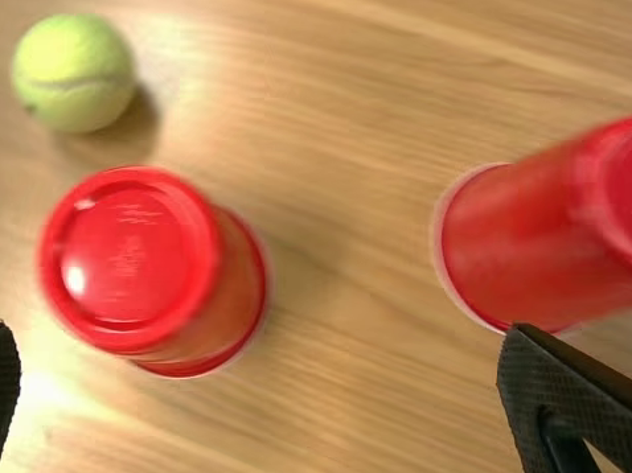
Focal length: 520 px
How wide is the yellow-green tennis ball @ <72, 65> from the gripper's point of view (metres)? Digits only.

0.061

